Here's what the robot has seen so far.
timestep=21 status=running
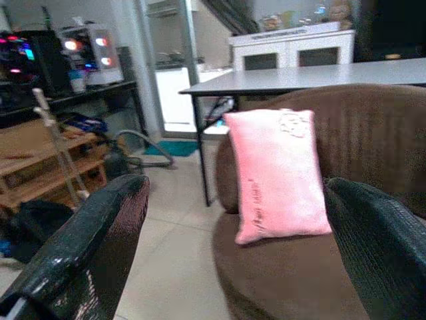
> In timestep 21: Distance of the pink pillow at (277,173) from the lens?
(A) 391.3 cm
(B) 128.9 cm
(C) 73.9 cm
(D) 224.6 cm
C
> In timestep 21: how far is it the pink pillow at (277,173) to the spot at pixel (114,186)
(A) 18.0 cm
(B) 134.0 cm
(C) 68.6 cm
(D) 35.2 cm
C
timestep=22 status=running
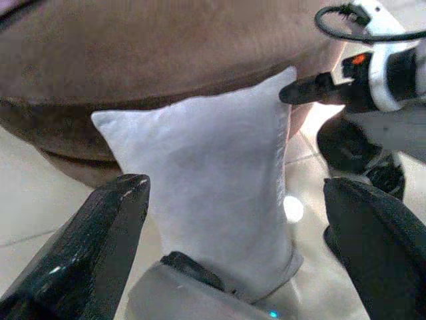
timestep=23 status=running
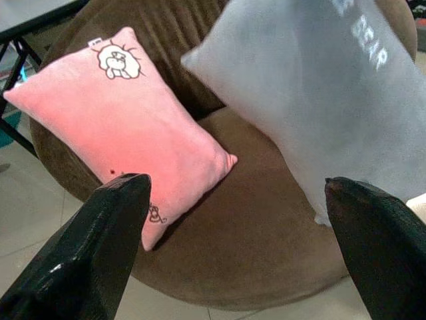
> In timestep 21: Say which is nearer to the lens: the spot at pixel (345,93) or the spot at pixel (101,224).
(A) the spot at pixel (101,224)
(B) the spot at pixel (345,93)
A
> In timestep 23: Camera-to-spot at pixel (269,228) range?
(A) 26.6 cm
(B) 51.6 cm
B
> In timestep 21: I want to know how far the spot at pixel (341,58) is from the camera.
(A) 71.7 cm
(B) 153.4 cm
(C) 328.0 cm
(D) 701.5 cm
B
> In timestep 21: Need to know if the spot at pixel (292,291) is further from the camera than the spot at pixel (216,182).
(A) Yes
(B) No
B
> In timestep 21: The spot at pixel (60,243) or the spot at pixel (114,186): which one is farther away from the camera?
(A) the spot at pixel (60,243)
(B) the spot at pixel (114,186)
B
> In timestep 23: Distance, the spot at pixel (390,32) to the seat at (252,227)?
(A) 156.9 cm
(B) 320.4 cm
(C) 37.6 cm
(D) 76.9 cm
C
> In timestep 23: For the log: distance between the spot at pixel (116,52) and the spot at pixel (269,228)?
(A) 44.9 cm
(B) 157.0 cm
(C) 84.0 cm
A
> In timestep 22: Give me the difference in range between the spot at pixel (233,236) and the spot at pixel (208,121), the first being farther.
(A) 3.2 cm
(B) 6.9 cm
B
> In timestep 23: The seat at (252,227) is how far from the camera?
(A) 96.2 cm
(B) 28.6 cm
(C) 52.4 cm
C
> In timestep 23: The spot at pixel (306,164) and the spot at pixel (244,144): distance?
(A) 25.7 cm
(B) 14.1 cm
A
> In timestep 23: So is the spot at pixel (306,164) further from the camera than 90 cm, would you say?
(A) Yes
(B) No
B
